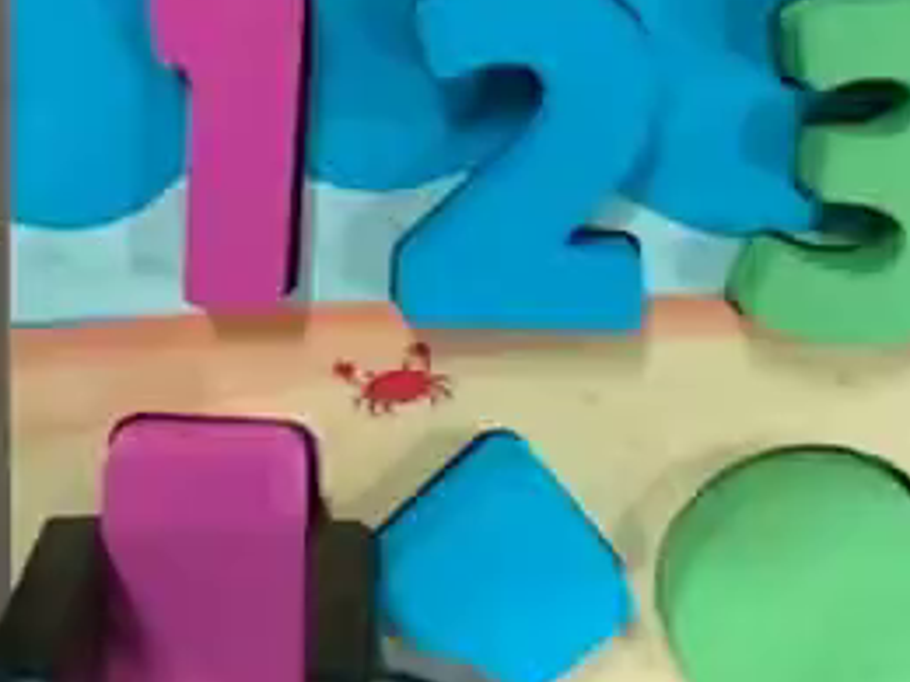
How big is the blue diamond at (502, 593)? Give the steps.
True size ≈ 2.8 cm
Opposite edges: (417, 490), (569, 673)
Apparent size = √((569 − 417)² + (673 − 490)²) = 238 px
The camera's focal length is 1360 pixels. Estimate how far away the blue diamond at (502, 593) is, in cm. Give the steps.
Distance = focal length × true size / apparent size = 1360 × 2.8 / 238 = 16.0 cm
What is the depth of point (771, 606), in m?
0.151
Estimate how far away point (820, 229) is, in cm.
14.6
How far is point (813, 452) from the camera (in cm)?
15.2
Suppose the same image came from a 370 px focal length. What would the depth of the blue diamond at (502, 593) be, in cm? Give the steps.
Distance = focal length × true size / apparent size = 370 × 2.8 / 238 = 4.4 cm
